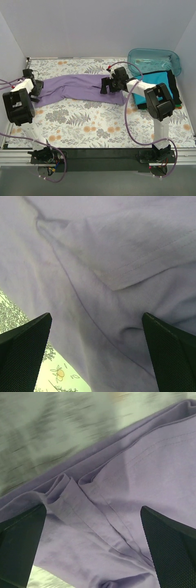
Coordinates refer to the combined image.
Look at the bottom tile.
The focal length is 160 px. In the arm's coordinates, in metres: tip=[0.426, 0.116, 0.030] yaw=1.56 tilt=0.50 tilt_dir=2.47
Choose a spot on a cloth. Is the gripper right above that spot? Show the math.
Cloth: pixel (129, 496)
Going straight down, the gripper lands at: (88, 503)
Error right in the image ≈ 0.045 m
Error up in the image ≈ -0.002 m
Image right, in the arm's axes = (cos(yaw), sin(yaw)) = (cos(1.56), sin(1.56)) = (0.011, 1.000)
Image up, in the arm's axes = (-sin(yaw), cos(yaw)) = (-1.000, 0.011)
Move = error right × image right + error up × image up = 0.045 × (0.011, 1.000) + (-0.002) × (-1.000, 0.011) = (0.002, 0.045) m
Goal = tip + move = (0.426, 0.116) + (0.002, 0.045) = (0.428, 0.161) m
Distance to move = √(0.002² + 0.045²) = 0.045 m
Lined up (within 0.02 m)? 0.045 ≥ 0.02, so no
